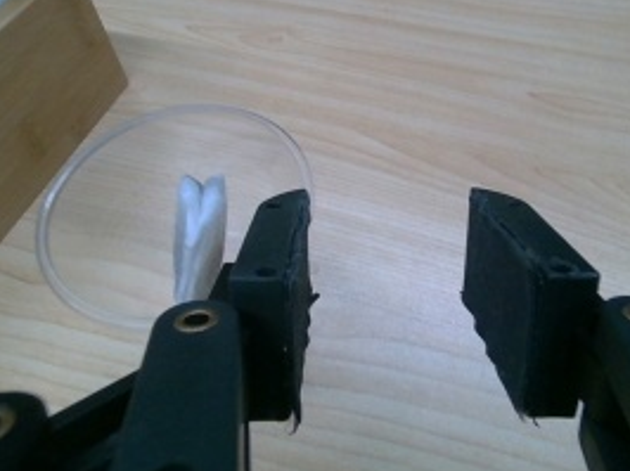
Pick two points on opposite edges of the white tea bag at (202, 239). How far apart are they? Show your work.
True size: about 1.3 cm
Edge pixels: (176, 239), (223, 239)
Apparent size = 223 - 176 = 47 px
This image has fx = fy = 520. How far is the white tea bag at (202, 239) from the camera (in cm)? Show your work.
Depth = focal length * true size / apparent size = 520 * 1.3 / 47 = 14.4 cm
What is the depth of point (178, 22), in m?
0.336
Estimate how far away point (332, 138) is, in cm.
27.2
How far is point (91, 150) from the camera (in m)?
0.270
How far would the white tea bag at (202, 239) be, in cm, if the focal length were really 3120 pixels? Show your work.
Depth = focal length * true size / apparent size = 3120 * 1.3 / 47 = 86.3 cm
